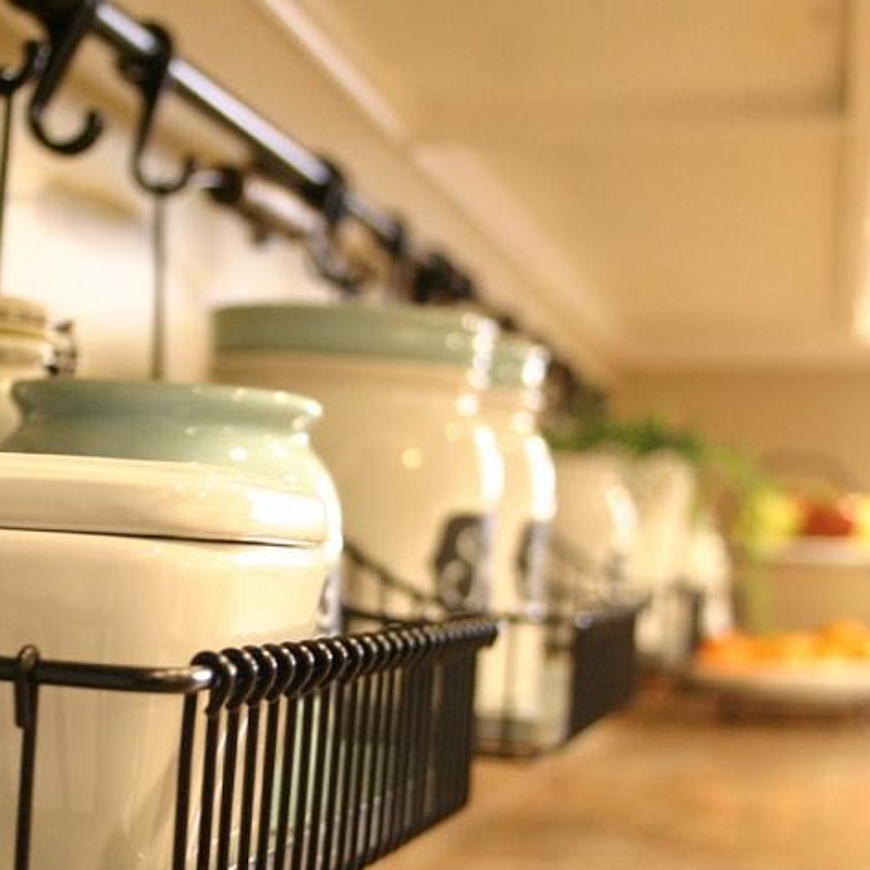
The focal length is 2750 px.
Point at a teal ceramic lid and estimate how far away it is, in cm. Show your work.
Pixel: (359, 331)
Endpoints: (212, 324), (495, 339)
Apparent size = sqrt((495 - 212)^2 + (339 - 324)^2) = 283 px
Actual size ≈ 10.5 cm
Distance = focal length * actual size / apparent size = 2750 * 10.5 / 283 = 102.0 cm
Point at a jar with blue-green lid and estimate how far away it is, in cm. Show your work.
Pixel: (184, 438)
Endpoints: (11, 387), (335, 486)
Apparent size = sqrt((335 - 11)^2 + (486 - 387)^2) = 339 px
Actual size ≈ 9.1 cm
Distance = focal length * actual size / apparent size = 2750 * 9.1 / 339 = 73.8 cm
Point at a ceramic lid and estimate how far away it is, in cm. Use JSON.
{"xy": [39, 495], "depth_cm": 58.4}
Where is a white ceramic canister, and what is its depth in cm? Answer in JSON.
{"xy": [6, 602], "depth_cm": 58.6}
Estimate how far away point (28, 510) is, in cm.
58.5
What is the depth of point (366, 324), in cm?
100.8
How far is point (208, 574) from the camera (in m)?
0.59
